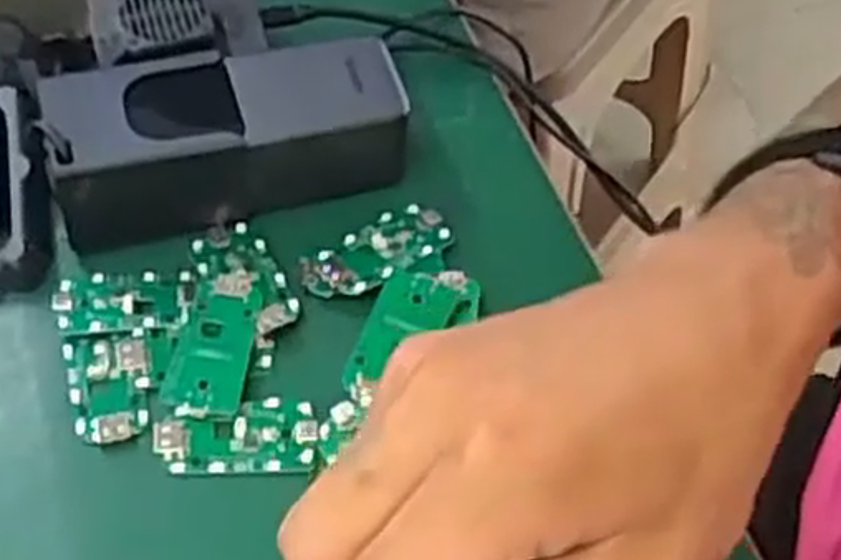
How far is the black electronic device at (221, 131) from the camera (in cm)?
51.6
